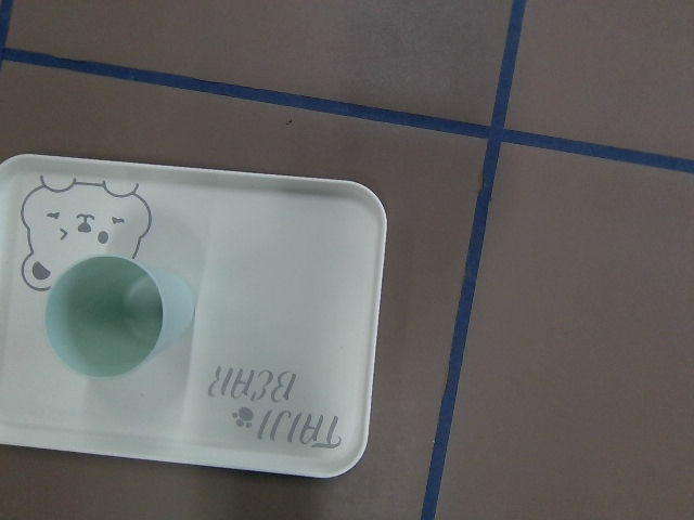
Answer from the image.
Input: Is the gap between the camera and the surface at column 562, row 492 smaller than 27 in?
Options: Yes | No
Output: Yes
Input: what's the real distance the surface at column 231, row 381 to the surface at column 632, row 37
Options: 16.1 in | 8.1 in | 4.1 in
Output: 16.1 in
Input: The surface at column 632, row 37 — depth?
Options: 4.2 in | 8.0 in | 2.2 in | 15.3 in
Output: 15.3 in
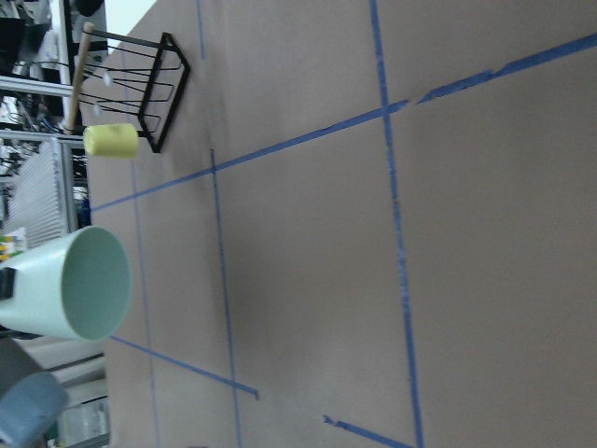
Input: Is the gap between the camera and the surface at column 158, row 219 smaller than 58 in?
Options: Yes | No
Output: Yes
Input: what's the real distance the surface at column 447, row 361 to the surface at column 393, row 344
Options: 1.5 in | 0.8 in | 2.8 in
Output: 2.8 in
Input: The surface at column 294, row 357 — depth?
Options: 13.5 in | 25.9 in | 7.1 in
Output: 25.9 in
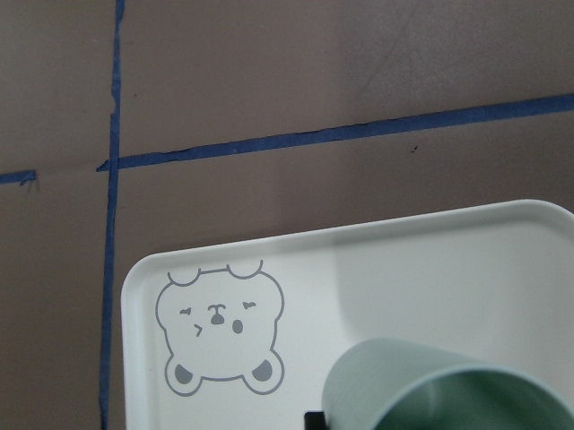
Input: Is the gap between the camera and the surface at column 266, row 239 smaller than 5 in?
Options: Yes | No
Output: No
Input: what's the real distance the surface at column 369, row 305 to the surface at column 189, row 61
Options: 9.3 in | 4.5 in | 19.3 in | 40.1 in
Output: 9.3 in
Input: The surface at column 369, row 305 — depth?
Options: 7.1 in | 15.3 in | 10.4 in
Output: 10.4 in
